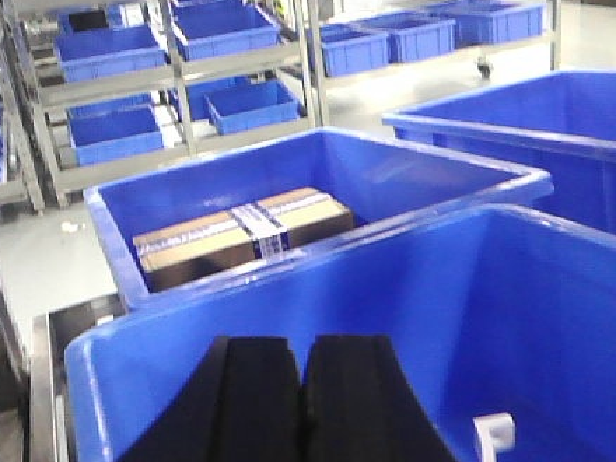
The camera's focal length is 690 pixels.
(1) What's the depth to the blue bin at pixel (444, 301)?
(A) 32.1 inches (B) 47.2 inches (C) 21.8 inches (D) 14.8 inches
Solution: C
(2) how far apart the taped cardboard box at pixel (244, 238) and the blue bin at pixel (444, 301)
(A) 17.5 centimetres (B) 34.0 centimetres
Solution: B
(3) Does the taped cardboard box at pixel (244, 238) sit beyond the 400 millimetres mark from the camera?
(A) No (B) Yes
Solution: B
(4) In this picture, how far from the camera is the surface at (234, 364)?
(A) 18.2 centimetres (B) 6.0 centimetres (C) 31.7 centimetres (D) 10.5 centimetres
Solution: D
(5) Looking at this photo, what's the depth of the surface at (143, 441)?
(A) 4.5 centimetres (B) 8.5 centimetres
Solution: B
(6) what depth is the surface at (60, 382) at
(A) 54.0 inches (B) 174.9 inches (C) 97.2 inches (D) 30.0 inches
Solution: D
